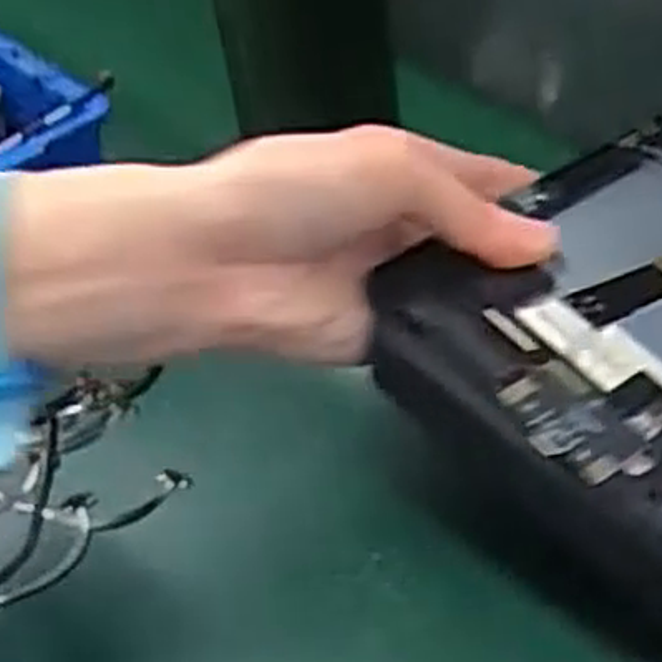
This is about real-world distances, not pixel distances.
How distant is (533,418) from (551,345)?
27 millimetres

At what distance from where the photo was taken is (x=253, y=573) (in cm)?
36.7

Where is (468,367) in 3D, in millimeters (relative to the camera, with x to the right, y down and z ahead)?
(37, 10, 313)

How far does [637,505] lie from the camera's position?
28.4cm

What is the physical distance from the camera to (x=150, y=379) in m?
0.432

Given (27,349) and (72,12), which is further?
(72,12)

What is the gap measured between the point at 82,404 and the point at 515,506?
0.592 feet

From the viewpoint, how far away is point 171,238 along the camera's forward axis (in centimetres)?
30.6

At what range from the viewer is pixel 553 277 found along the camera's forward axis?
34.4cm

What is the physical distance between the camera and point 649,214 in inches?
14.53

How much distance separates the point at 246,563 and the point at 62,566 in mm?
58

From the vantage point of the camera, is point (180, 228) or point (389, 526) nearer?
point (180, 228)

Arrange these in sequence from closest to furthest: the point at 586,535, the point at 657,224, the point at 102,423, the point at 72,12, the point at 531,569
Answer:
the point at 586,535
the point at 531,569
the point at 657,224
the point at 102,423
the point at 72,12

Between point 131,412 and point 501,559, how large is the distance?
15.0cm

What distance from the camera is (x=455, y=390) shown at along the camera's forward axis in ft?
1.014

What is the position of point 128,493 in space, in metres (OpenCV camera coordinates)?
(-0.066, 0.054, 0.395)

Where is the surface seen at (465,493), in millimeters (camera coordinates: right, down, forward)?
(40, 48, 342)

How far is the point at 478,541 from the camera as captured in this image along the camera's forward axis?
0.342 m

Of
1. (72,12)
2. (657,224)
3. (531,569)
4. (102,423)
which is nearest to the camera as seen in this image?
(531,569)

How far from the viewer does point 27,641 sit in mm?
367

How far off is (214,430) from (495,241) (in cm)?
12.8

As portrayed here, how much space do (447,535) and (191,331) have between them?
9.9cm
